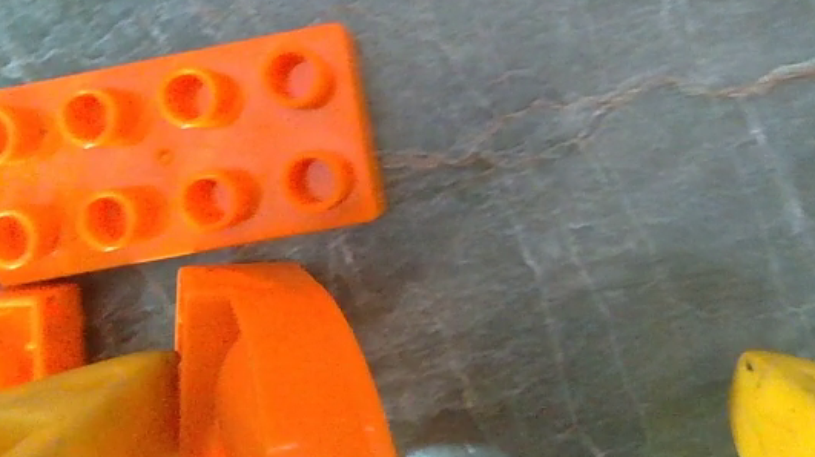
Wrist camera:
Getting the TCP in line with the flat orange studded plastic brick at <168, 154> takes 0.05 m to the left and 0.03 m up.
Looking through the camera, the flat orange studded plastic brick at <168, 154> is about 0.09 m away.
